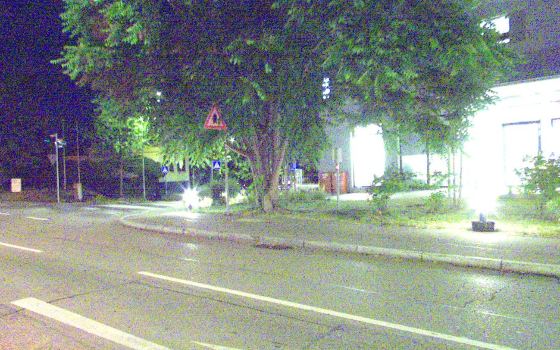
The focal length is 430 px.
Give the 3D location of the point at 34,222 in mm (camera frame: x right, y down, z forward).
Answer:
(-8142, 1538, 13518)

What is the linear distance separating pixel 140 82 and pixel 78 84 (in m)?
1.70

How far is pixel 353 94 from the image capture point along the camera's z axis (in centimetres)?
1288

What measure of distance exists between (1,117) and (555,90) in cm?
3509

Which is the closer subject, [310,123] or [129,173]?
[310,123]

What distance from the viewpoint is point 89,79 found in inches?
419

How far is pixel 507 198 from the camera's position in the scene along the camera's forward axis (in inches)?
598

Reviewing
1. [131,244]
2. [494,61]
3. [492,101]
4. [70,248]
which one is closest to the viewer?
[70,248]

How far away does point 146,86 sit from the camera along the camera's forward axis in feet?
39.3

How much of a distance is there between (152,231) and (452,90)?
858 centimetres

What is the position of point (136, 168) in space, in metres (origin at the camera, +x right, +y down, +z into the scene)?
(-11.38, -0.48, 32.94)

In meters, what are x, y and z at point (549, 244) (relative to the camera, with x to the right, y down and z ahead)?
(4.41, 1.12, 7.62)

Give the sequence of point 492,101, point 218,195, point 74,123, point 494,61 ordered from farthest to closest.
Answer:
point 74,123, point 218,195, point 492,101, point 494,61

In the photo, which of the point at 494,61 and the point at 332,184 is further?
the point at 332,184

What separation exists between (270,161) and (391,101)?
391 centimetres

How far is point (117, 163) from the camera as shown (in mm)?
37013

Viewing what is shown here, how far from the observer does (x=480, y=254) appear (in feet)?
23.1

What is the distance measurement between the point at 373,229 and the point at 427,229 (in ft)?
3.55

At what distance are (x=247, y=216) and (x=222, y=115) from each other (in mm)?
2908

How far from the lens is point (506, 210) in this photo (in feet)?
41.5

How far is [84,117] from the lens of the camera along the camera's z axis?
29764 millimetres

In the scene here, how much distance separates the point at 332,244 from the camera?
809 cm

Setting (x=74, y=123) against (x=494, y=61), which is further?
(x=74, y=123)
